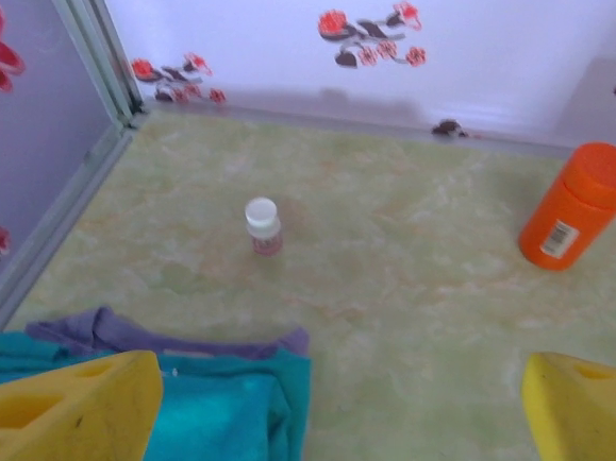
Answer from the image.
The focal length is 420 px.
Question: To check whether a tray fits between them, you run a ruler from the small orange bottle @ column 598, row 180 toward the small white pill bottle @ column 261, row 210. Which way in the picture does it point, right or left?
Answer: Left

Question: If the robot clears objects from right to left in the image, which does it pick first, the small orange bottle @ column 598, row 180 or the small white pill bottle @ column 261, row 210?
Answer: The small orange bottle

